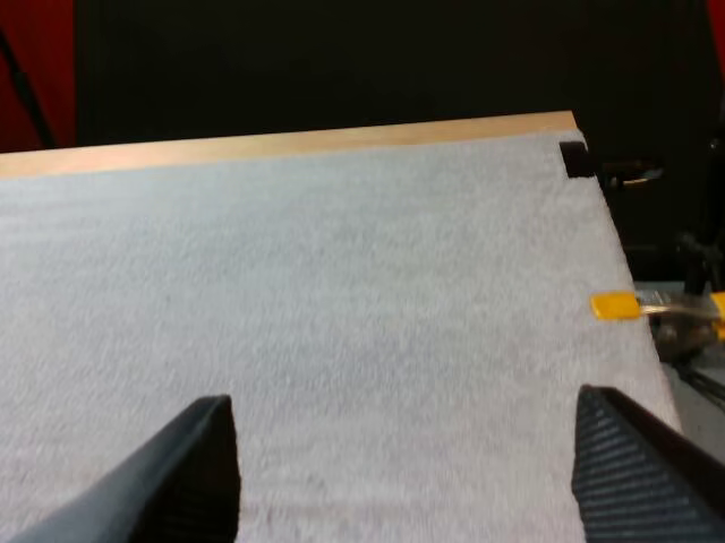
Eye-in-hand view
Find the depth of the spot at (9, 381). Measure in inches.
22.3 in
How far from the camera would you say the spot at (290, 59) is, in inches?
44.9 in
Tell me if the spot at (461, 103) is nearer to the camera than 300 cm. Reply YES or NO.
YES
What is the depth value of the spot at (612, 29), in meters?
1.102 m
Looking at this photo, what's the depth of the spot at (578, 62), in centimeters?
111.7 cm
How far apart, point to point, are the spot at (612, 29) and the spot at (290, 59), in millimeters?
517 mm
